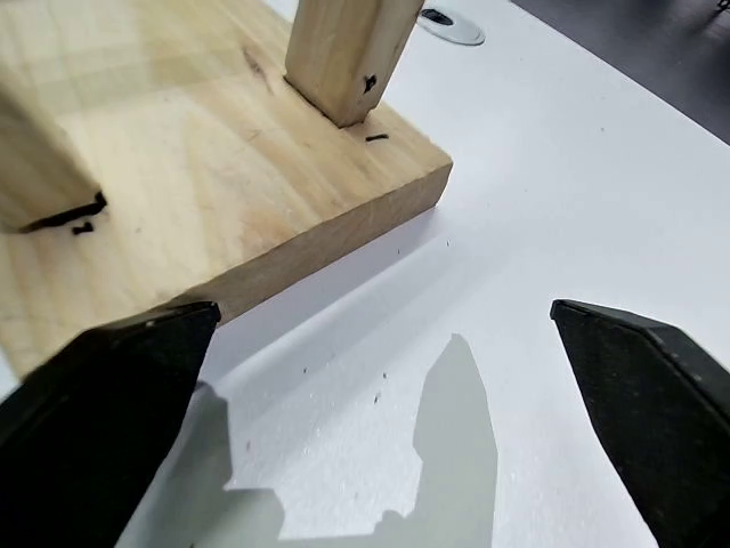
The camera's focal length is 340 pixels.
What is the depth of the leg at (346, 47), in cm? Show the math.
Real span ≈ 3.9 cm
Edges: (293, 23), (394, 69)
Span in pixels = sqrt((394 - 293)^2 + (69 - 23)^2) = 111 px
Distance = focal length * real span / span in pixels = 340 * 3.9 / 111 = 11.9 cm
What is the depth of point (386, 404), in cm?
10.6
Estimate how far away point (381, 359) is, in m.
0.11
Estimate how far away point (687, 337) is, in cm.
6.3
